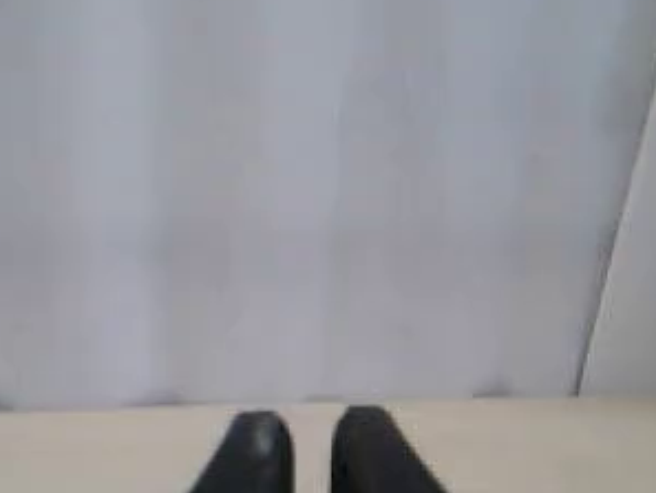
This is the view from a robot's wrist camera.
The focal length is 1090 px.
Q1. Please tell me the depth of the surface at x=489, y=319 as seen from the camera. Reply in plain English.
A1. About 735 millimeters.

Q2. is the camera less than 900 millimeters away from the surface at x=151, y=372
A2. yes

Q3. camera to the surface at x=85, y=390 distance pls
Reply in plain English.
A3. Approximately 706 millimeters.

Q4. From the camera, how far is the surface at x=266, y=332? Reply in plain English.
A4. Around 712 millimeters.

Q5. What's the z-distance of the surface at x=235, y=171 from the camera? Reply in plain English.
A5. It's about 667 millimeters away.

